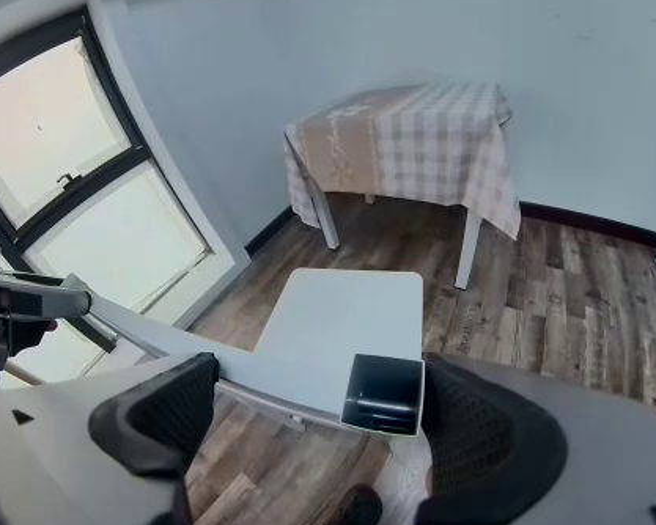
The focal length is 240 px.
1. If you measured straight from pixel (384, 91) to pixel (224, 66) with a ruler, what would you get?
The distance is about 87.6 cm.
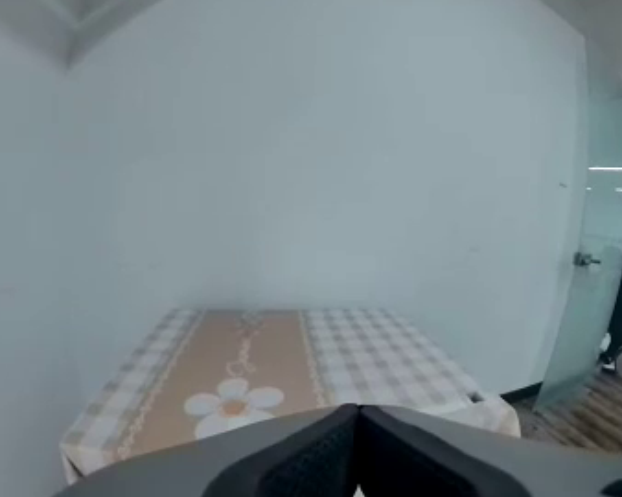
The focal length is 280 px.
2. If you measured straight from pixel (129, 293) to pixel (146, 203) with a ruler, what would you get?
The distance is about 31.4 cm.
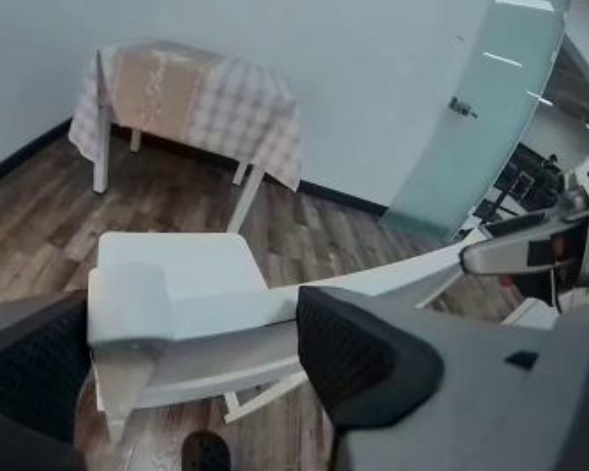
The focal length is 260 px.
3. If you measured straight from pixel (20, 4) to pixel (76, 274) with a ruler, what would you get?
The distance is about 117.5 cm.
